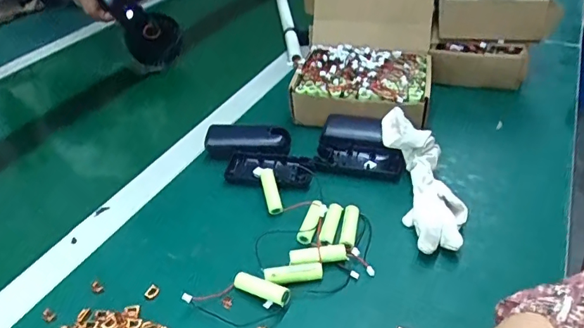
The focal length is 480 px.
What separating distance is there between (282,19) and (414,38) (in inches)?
13.35

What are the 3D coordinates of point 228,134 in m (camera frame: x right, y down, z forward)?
(-0.077, -0.035, 0.577)

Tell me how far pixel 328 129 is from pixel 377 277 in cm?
20.8

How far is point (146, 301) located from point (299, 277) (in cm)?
13.4

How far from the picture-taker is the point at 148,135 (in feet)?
3.746

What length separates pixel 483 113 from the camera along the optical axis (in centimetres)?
74.8

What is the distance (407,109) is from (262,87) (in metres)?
0.183

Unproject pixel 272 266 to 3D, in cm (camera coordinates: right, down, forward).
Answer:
(-1.7, 9.0, 42.4)

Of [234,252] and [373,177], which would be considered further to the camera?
[373,177]

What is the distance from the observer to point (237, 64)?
3.153 feet

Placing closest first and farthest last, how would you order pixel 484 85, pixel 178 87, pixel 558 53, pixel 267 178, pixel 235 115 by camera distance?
pixel 267 178 < pixel 235 115 < pixel 484 85 < pixel 558 53 < pixel 178 87

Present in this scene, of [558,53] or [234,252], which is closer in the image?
[234,252]

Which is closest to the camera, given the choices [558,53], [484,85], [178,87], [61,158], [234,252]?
[234,252]

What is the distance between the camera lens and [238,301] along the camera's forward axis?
0.407 metres

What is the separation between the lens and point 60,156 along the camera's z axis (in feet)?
3.977

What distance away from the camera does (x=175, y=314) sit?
15.54 inches

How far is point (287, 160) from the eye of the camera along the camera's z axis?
549mm

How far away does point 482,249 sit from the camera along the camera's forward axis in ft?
1.473

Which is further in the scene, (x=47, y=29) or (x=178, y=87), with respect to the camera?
(x=47, y=29)

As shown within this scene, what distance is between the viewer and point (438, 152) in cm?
50.6

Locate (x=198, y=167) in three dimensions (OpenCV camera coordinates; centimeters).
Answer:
(-10.7, 0.4, 54.7)

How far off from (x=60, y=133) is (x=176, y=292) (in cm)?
92.8

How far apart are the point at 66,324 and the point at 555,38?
766 millimetres
